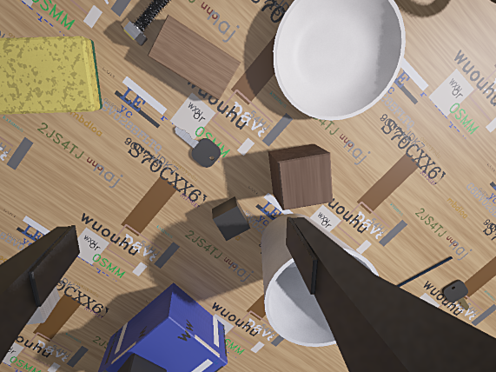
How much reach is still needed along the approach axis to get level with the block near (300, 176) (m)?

0.147 metres

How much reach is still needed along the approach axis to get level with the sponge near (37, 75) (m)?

0.164 metres

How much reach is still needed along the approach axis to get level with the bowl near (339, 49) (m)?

0.186 metres

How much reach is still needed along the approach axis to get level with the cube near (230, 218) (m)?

0.164 metres

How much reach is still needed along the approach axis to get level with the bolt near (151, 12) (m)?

0.174 metres

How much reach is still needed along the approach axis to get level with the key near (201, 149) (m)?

0.186 metres

